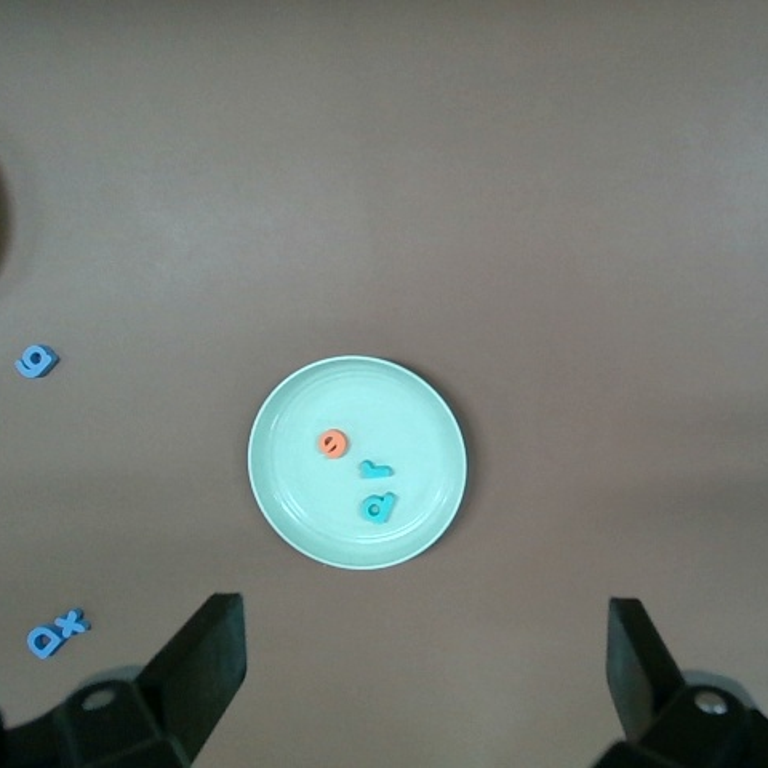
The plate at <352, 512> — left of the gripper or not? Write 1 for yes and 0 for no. 1
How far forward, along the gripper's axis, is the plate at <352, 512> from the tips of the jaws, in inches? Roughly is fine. About 16 in, forward only.
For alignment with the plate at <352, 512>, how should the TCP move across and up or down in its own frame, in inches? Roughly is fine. Go 4 in to the left and 4 in down.
